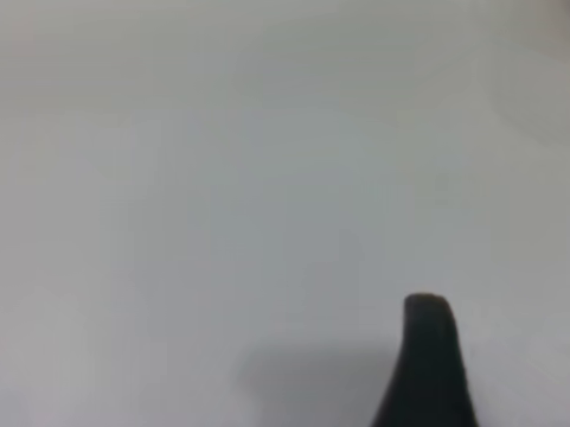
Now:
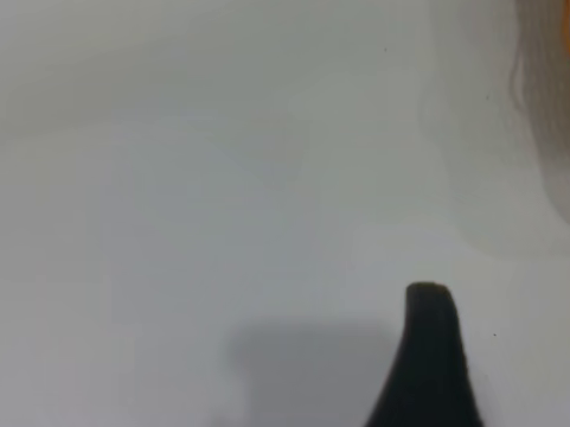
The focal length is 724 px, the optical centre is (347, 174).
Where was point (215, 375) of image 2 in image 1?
[258, 207]
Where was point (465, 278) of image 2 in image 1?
[496, 151]
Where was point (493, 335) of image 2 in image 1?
[516, 203]
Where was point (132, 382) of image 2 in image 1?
[184, 204]
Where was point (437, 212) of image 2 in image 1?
[478, 90]
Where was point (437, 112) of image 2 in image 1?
[490, 0]
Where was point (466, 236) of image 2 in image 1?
[502, 114]
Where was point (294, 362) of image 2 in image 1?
[330, 205]
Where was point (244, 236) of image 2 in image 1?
[298, 92]
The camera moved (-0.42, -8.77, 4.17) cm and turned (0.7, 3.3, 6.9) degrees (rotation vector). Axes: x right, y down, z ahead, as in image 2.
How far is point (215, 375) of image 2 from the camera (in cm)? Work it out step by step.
Same point in image 1: (258, 207)
Lens distortion: small
With the camera's turn undone = (258, 207) rotated by (-0.7, -3.3, -6.9) degrees = (221, 229)
Shift in y = 229 − 375 = -146 px
Pixels from centre = 229 − 174 = 55 px
Depth = (focal length × move down − pixels from centre × move ahead) / shift = (724 × (-8.77) − 55 × 4.17) / (-146) = (-6349.48 − 229.35) / (-146) = -6578.83 / (-146) = 45.1 cm
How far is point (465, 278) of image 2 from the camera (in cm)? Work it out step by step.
Same point in image 1: (496, 151)
Lens distortion: small
With the camera's turn undone = (496, 151) rotated by (-0.7, -3.3, -6.9) degrees = (450, 145)
Shift in y = 145 − 278 = -133 px
Pixels from centre = 145 − 174 = -29 px
Depth = (focal length × move down − pixels from centre × move ahead) / shift = (724 × (-8.77) − (-29) × 4.17) / (-133) = (-6349.48 − (-120.93)) / (-133) = -6228.55 / (-133) = 46.8 cm
